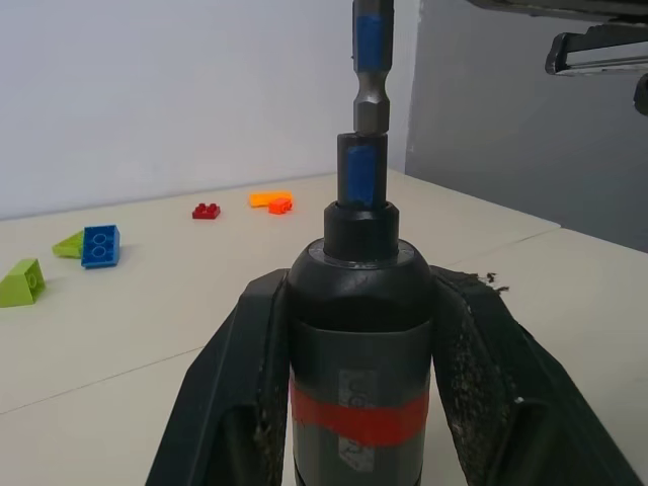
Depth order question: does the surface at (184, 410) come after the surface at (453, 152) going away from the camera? no
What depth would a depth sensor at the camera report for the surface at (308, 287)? approximately 8.3 cm
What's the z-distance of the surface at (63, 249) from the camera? approximately 41.8 cm
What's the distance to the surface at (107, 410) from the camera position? approximately 23.6 cm
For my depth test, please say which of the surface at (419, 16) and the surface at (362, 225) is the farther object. the surface at (419, 16)
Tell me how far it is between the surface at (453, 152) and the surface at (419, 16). approximately 27.4 cm
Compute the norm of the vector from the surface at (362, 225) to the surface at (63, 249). approximately 44.0 cm
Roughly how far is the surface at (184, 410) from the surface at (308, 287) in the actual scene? approximately 3.3 cm
